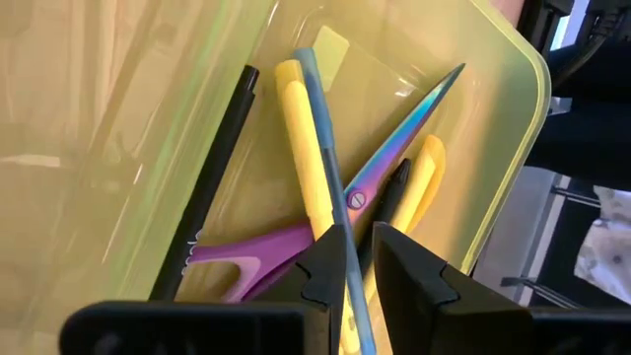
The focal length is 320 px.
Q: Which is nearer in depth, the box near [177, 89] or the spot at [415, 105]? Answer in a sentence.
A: Comparing the box near [177, 89] and the spot at [415, 105], the smaller distance from the camera belongs to the box near [177, 89].
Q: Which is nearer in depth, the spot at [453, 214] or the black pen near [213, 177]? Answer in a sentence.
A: Comparing the spot at [453, 214] and the black pen near [213, 177], the smaller distance from the camera belongs to the black pen near [213, 177].
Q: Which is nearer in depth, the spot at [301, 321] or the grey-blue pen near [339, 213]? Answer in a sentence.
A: Comparing the spot at [301, 321] and the grey-blue pen near [339, 213], the smaller distance from the camera belongs to the spot at [301, 321].
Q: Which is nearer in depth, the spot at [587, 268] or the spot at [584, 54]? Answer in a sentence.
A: Comparing the spot at [587, 268] and the spot at [584, 54], the smaller distance from the camera belongs to the spot at [584, 54].
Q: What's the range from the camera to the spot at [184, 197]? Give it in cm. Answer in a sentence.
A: As far as I can tell, the spot at [184, 197] is 13.4 cm from the camera.
